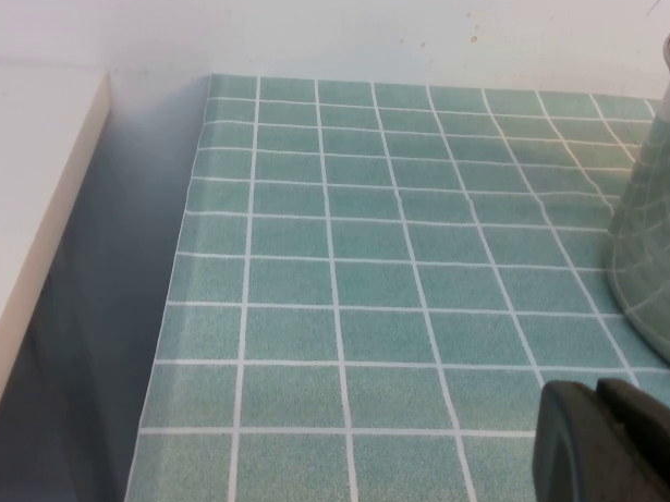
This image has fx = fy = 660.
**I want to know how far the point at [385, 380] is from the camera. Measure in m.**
0.317 metres

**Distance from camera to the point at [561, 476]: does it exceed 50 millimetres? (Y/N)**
Y

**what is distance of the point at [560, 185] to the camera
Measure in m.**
0.481 metres

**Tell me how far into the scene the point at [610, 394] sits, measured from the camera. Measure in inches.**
4.0 inches

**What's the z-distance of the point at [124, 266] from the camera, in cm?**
68.9 centimetres

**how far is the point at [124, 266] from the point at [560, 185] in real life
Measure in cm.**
44.0 centimetres

